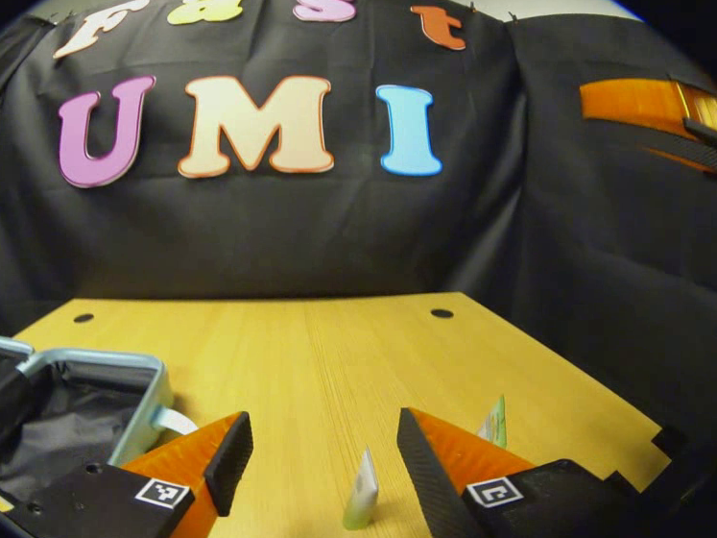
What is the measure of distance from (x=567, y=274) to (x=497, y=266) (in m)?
0.222

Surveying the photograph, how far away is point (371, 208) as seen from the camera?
0.739 m

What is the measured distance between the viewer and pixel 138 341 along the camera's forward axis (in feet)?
1.444

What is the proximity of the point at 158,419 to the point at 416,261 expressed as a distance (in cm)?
71.6

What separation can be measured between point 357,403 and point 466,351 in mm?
257

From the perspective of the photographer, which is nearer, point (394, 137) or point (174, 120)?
point (174, 120)

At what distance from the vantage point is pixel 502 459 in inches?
3.21

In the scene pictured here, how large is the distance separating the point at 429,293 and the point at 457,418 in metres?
0.552

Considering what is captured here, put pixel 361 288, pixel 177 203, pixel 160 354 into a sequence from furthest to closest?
pixel 361 288
pixel 177 203
pixel 160 354

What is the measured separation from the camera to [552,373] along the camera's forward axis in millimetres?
442

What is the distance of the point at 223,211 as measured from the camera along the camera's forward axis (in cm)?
63.0

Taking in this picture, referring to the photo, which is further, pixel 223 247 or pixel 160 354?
pixel 223 247

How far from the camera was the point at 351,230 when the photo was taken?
2.429 feet

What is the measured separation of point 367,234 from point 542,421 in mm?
594

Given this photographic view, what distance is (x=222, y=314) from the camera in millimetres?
604

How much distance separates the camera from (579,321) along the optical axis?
29.76 inches

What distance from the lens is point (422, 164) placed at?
75.0 centimetres

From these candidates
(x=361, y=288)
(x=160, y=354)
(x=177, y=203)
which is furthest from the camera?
(x=361, y=288)

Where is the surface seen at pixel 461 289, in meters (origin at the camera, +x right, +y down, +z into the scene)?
(0.312, 0.067, 0.890)

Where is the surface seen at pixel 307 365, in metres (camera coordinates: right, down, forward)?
(-0.078, 0.173, 0.457)

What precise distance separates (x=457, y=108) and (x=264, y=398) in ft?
2.981

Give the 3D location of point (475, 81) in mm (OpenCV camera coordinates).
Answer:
(377, -657, 729)

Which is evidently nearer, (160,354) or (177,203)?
(160,354)
